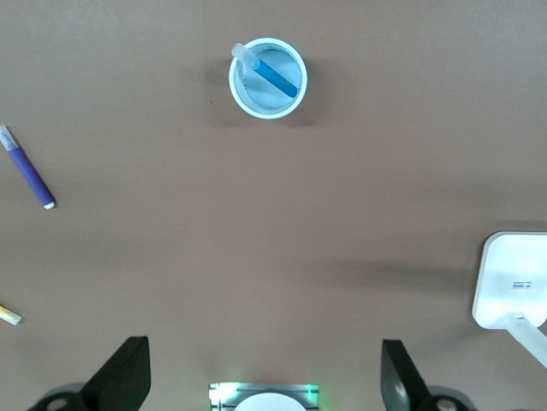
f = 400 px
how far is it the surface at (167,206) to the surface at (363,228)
Best guess: 11.9 in.
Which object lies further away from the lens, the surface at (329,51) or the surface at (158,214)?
the surface at (158,214)
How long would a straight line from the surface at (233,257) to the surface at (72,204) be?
I'd say 10.2 in.
